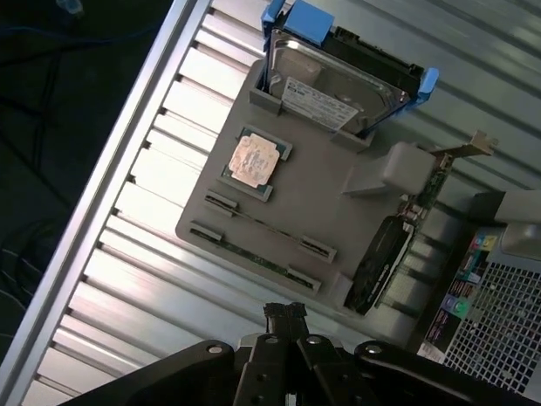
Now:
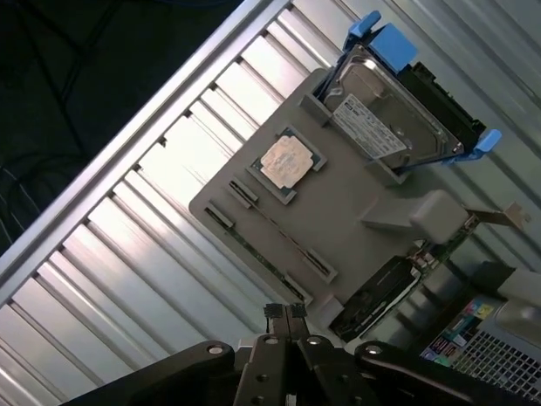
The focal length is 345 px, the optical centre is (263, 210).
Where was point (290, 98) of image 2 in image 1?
[237, 98]
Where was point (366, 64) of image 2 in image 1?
[289, 45]
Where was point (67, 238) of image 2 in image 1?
[71, 300]
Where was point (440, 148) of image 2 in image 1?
[387, 102]
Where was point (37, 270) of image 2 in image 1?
[52, 338]
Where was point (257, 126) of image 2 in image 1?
[216, 135]
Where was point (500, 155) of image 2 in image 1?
[460, 88]
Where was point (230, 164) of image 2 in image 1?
[201, 180]
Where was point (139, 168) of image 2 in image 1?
[117, 211]
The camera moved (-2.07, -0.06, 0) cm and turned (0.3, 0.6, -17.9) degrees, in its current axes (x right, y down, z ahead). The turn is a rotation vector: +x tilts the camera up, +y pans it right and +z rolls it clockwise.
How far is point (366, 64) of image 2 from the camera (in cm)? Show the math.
Same point in image 1: (289, 45)
Lens distortion: small
Without the rotation = (289, 45) rotated by (-0.3, -0.6, 17.9) degrees = (334, 63)
Parallax in x = 334 - 366 = -32 px
Pixels from centre = 334 - 263 = 71 px
Depth = (focal length × move right - pixels from centre × move ahead) / parallax = (345 × (-2.07) - 71 × 0) / (-32) = (-714.15 - 0) / (-32) = -714.15 / (-32) = 22.3 cm
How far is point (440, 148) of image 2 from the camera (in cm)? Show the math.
Same point in image 1: (387, 102)
Lens distortion: small
Without the rotation = (387, 102) rotated by (-0.3, -0.6, 17.9) degrees = (410, 147)
Parallax in x = 410 - 440 = -30 px
Pixels from centre = 410 - 263 = 147 px
Depth = (focal length × move right - pixels from centre × move ahead) / parallax = (345 × (-2.07) - 147 × 0) / (-30) = (-714.15 - 0) / (-30) = -714.15 / (-30) = 23.8 cm
